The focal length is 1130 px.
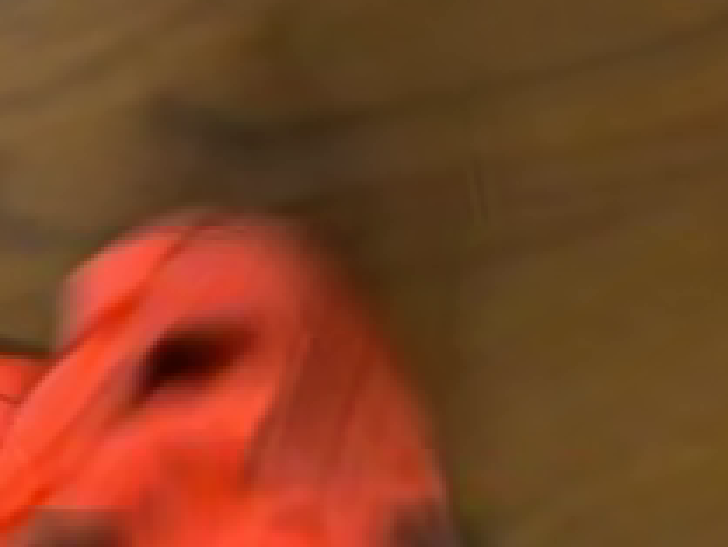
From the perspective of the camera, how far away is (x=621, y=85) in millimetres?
378

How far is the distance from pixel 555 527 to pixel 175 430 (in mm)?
116

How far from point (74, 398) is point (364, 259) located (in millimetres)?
101

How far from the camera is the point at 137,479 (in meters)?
0.340

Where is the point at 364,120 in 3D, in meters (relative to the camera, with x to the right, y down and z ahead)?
(-0.001, -0.051, 0.375)

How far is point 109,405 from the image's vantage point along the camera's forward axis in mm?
342

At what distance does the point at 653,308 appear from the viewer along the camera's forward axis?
36.2 centimetres

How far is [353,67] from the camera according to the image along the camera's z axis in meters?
0.380

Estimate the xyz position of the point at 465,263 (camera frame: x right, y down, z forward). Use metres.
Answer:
(0.031, -0.004, 0.365)

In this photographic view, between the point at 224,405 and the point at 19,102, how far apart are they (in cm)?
13.0

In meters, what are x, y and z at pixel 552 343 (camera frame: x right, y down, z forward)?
(0.056, 0.021, 0.360)

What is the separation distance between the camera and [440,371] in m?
0.358

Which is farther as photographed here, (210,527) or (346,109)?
(346,109)

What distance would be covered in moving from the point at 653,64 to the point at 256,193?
0.450 feet

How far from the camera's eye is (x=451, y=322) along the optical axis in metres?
0.361

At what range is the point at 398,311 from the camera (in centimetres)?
36.2

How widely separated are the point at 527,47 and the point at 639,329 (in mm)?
99

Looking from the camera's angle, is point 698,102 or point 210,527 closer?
point 210,527

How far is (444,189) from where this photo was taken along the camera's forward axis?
0.370 m

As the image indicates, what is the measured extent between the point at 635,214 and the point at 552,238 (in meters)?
0.027
